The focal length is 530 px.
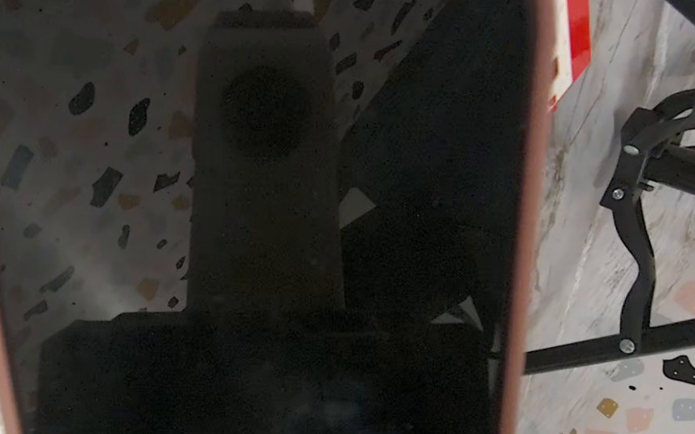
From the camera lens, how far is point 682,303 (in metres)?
0.751

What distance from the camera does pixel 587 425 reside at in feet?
2.445

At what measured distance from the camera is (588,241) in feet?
1.417

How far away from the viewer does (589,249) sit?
442 mm

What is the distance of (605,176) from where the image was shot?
1.309ft

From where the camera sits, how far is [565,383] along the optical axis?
1.882 feet
